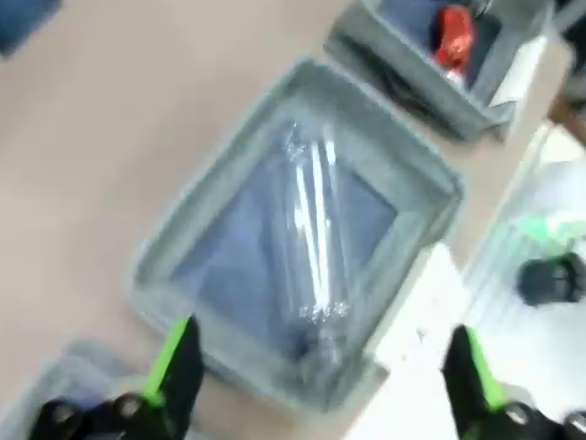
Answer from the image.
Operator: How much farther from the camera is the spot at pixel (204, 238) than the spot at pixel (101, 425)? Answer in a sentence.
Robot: The depth of the spot at pixel (204, 238) minus the depth of the spot at pixel (101, 425) comes out to 32 centimetres.
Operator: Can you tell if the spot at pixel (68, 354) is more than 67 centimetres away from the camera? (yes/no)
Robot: no
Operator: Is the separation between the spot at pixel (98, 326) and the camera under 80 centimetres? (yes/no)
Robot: yes
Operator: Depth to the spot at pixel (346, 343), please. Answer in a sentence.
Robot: The z-distance from the camera to the spot at pixel (346, 343) is 41 centimetres.
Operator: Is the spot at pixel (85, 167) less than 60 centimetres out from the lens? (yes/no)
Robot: yes
